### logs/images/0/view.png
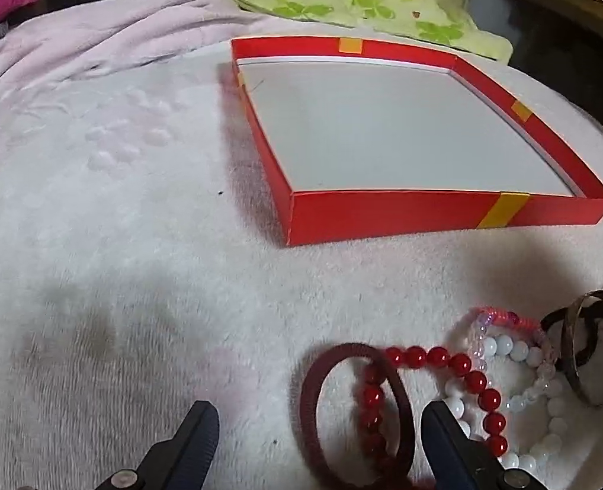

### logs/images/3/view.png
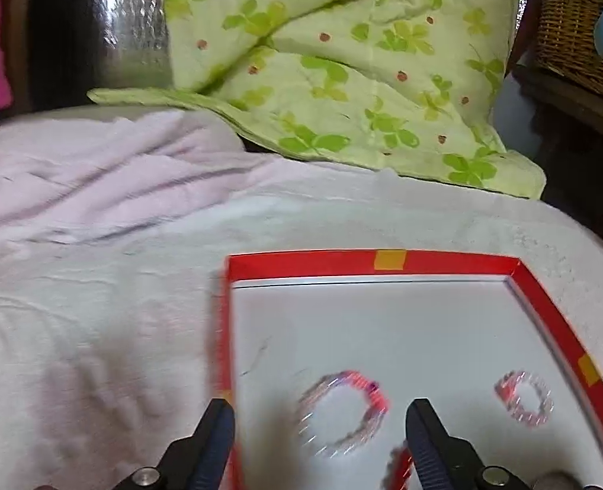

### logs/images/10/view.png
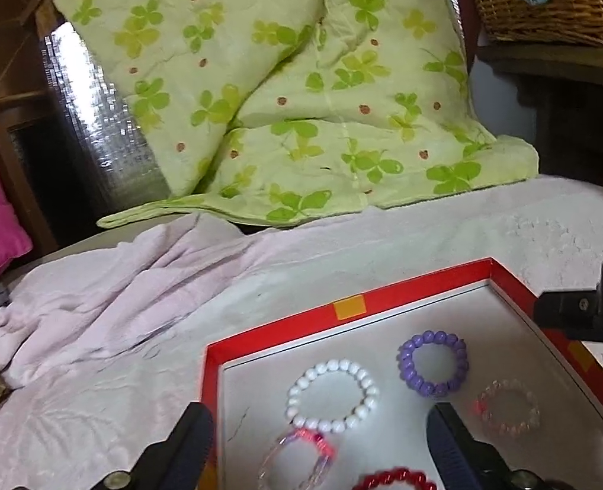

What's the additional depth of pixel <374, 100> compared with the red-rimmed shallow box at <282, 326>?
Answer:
14.5 inches
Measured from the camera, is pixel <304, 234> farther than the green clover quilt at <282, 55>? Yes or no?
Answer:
no
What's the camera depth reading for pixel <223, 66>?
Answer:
26.4 inches
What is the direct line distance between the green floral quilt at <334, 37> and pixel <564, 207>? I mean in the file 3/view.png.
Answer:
32.4 inches
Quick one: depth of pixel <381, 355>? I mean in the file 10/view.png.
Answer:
10.4 inches
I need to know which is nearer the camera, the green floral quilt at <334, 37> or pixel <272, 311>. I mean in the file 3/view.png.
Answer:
pixel <272, 311>
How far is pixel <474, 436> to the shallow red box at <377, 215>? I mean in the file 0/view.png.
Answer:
4.3 inches
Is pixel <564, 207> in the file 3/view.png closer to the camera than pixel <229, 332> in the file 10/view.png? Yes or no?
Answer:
no
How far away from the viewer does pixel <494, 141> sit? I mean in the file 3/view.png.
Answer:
27.7 inches
